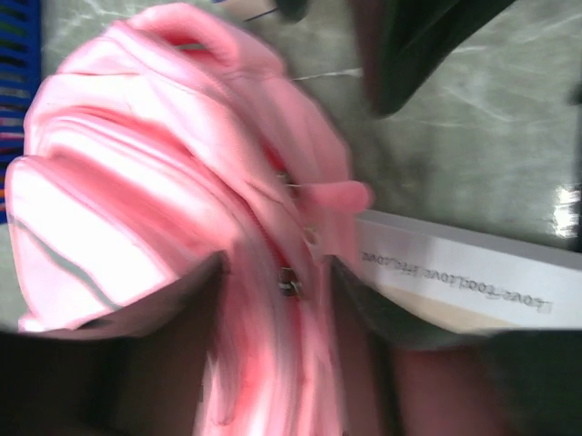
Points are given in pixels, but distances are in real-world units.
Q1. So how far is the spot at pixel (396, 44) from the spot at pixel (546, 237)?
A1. 0.159 m.

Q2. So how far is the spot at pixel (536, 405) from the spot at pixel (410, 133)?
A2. 0.211 m.

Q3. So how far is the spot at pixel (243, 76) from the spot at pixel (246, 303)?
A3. 0.107 m.

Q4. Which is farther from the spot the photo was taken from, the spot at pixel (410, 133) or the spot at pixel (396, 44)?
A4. The spot at pixel (410, 133).

